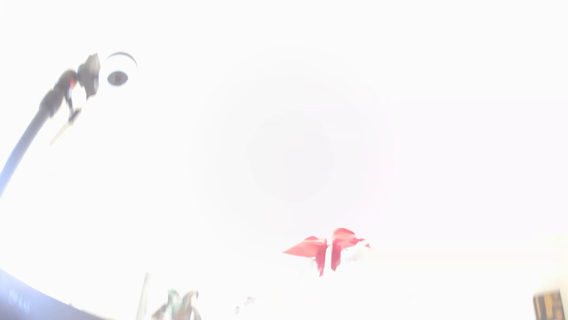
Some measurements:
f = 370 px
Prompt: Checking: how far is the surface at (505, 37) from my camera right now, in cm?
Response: 14.4cm

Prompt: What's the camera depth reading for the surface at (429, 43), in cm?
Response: 15.4cm

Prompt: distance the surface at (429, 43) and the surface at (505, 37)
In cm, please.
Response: 4.4cm

